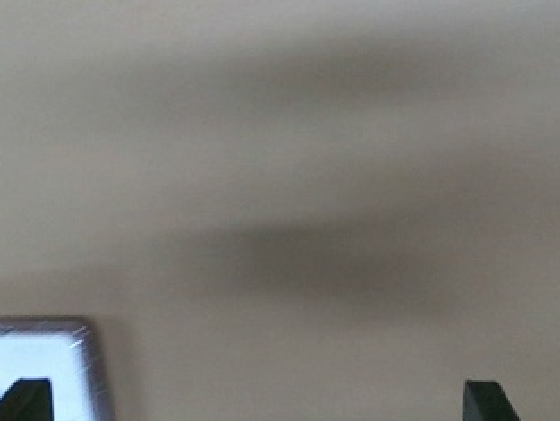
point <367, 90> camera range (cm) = 26.8
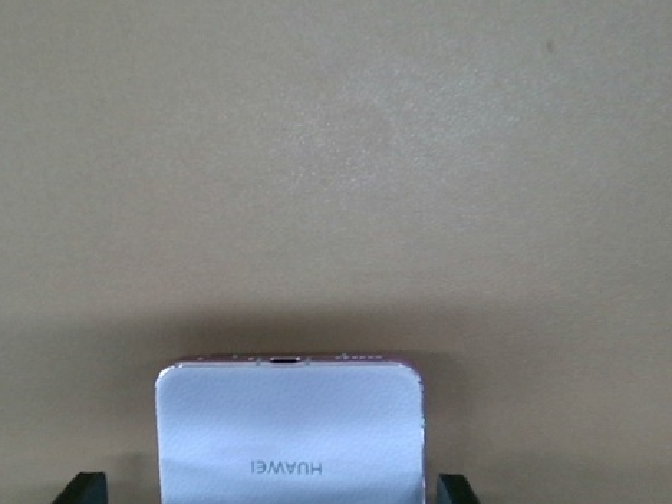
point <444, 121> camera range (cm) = 16.0
